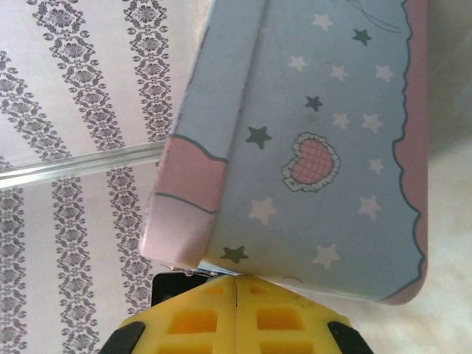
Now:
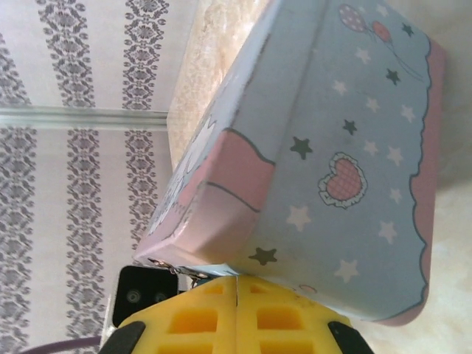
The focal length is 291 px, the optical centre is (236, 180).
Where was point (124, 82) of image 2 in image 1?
[145, 118]
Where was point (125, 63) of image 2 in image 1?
[142, 101]
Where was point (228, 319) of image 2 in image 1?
on the gripper
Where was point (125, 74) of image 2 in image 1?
[144, 111]
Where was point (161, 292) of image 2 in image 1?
hidden
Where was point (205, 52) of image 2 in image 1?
hidden
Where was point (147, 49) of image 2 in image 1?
[158, 83]
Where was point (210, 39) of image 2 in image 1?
hidden
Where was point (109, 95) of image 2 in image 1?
[135, 133]
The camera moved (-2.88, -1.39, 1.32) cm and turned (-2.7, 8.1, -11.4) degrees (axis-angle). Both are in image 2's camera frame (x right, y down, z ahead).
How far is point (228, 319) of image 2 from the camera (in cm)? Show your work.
In image 1: it moves with the camera, so can't triangulate
Depth by eye ≈ 6.5 cm
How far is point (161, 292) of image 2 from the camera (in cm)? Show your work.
In image 1: hidden, so can't triangulate
Depth by eye ≈ 19.8 cm
